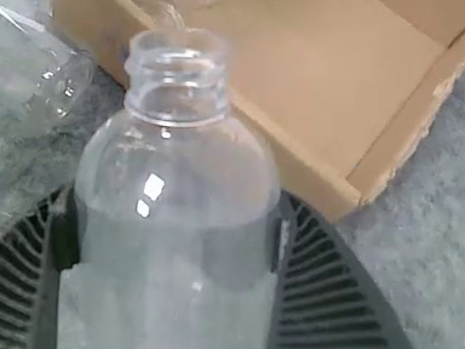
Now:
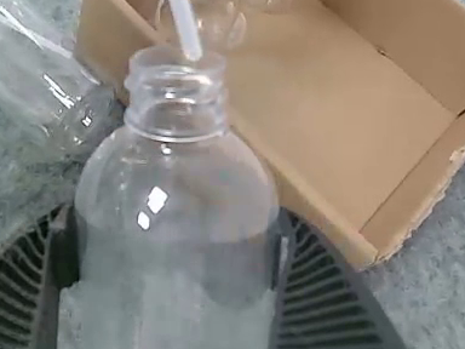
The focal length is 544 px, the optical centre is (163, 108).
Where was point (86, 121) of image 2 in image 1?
[69, 92]
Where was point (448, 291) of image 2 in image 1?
[442, 224]
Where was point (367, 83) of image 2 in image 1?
[351, 23]
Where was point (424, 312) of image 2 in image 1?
[419, 247]
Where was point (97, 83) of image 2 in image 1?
[74, 53]
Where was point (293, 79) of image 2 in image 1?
[275, 28]
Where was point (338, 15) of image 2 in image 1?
out of view
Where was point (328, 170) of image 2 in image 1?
[315, 116]
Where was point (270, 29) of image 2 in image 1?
out of view
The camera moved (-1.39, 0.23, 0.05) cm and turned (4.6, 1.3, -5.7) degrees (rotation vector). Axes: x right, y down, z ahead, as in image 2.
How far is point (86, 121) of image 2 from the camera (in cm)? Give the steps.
Same point in image 1: (69, 92)
Lens distortion: small
Corrected for the turn = (69, 92) rotated by (-4.6, -1.3, 5.7) degrees = (56, 126)
Shift in x = 56 − 86 = -30 px
Pixels from centre = 56 − 163 = -107 px
Depth = (focal length × move right − pixels from centre × move ahead) / shift = (544 × (-1.39) − (-107) × 0.05) / (-30) = (-756.16 − (-5.35)) / (-30) = -750.81 / (-30) = 25.0 cm
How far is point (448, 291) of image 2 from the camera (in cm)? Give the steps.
Same point in image 1: (442, 224)
Lens distortion: small
Corrected for the turn = (442, 224) rotated by (-4.6, -1.3, 5.7) degrees = (418, 296)
Shift in x = 418 − 448 = -30 px
Pixels from centre = 418 − 163 = 255 px
Depth = (focal length × move right − pixels from centre × move ahead) / shift = (544 × (-1.39) − 255 × 0.05) / (-30) = (-756.16 − 12.75) / (-30) = -768.91 / (-30) = 25.6 cm
